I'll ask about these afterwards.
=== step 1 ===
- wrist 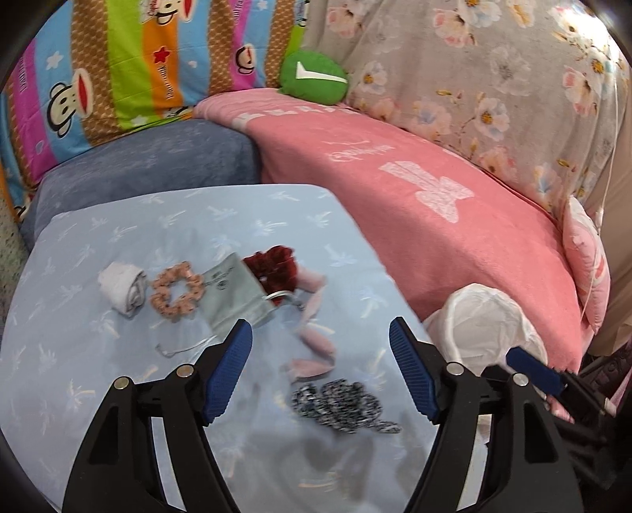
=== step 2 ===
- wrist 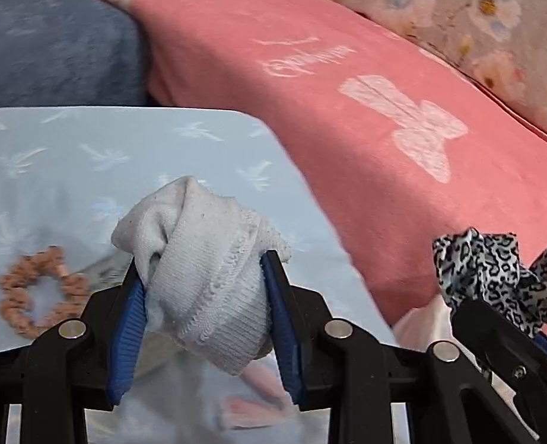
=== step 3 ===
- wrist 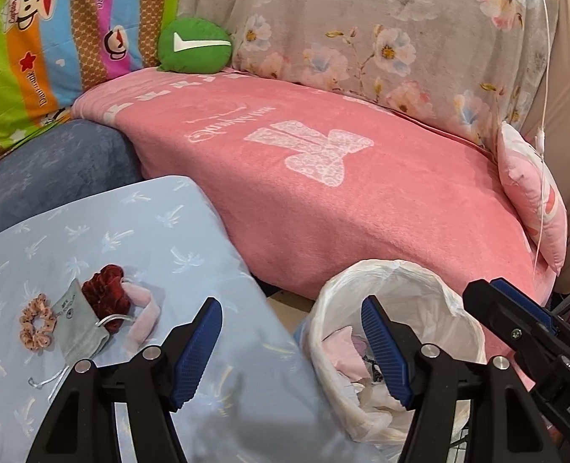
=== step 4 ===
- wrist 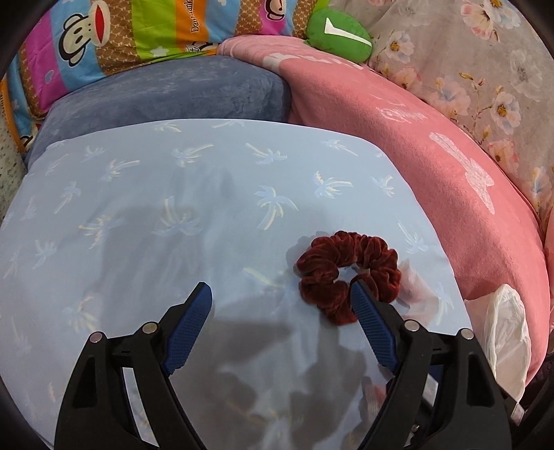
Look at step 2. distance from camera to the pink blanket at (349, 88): 54.4 cm.
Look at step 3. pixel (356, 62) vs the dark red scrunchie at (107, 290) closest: The dark red scrunchie at (107, 290).
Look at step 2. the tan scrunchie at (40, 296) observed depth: 23.1 cm.
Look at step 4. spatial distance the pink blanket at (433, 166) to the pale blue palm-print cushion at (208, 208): 37.0 cm.
